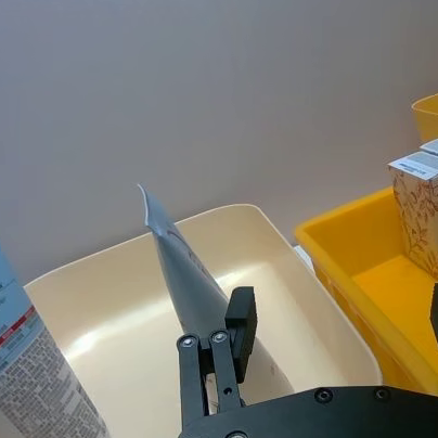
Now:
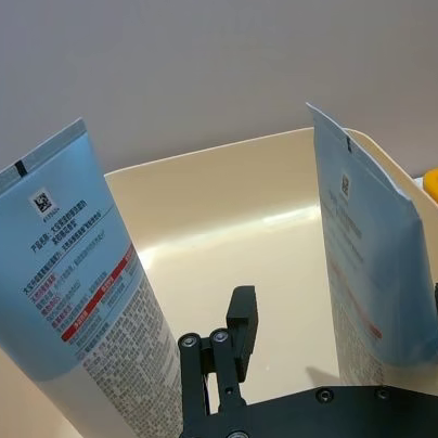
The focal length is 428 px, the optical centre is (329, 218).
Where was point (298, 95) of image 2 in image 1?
[202, 186]
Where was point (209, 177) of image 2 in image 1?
[136, 263]
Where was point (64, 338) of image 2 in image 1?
out of view
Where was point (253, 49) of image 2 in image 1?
[156, 157]
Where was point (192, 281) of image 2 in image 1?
[125, 352]
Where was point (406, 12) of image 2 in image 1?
[275, 109]
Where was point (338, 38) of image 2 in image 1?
[225, 137]
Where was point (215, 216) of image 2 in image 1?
[146, 296]
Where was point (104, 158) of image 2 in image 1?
[46, 262]
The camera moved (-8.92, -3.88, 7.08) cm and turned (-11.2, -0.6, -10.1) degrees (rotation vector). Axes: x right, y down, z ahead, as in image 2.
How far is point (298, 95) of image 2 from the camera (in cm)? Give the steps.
In image 1: (202, 186)
Lens distortion: small
With the camera's turn undone = (202, 186) rotated by (11.2, 0.6, 10.1) degrees = (217, 78)
Shift in x = 217 - 298 = -81 px
Pixels from centre = 217 - 329 = -112 px
Depth = (focal length · move right - pixels from centre · move ahead) / shift = (428 · (-8.92) - (-112) · 7.08) / (-81) = (-3817.76 - (-792.96)) / (-81) = -3024.8 / (-81) = 37.3 cm
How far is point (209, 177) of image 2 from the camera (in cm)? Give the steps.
In image 1: (136, 263)
Lens distortion: small
With the camera's turn undone = (136, 263) rotated by (11.2, 0.6, 10.1) degrees = (143, 145)
Shift in x = 143 - 209 = -66 px
Pixels from centre = 143 - 329 = -186 px
Depth = (focal length · move right - pixels from centre · move ahead) / shift = (428 · (-8.92) - (-186) · 7.08) / (-66) = (-3817.76 - (-1316.88)) / (-66) = -2500.88 / (-66) = 37.9 cm
